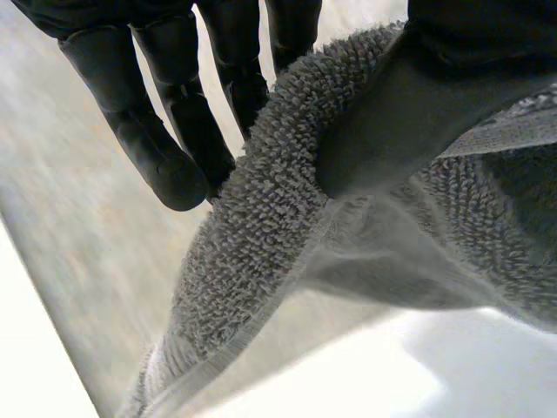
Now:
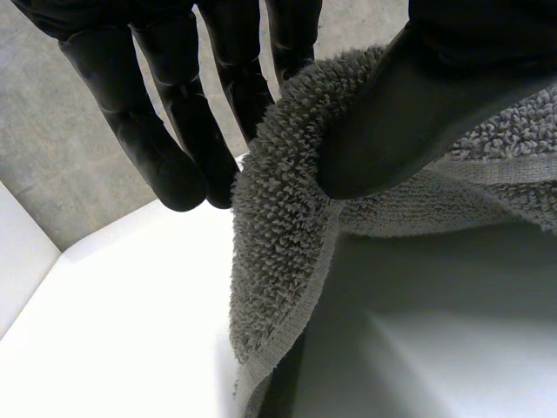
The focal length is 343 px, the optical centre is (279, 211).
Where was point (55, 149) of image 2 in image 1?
[137, 344]
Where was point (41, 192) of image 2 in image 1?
[116, 390]
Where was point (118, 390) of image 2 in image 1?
out of view
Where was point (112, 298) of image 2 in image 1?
out of view
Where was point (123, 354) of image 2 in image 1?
out of view
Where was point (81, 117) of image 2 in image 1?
[167, 312]
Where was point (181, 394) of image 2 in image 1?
out of view
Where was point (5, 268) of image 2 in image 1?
out of view
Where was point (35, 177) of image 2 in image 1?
[113, 374]
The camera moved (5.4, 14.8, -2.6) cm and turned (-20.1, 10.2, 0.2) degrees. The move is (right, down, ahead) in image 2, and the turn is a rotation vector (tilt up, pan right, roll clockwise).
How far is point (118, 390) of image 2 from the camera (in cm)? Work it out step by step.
Same point in image 1: out of view, so can't triangulate
Depth by eye ≈ 27.9 cm
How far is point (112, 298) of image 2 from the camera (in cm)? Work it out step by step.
Same point in image 1: out of view, so can't triangulate
Depth by eye ≈ 42.4 cm
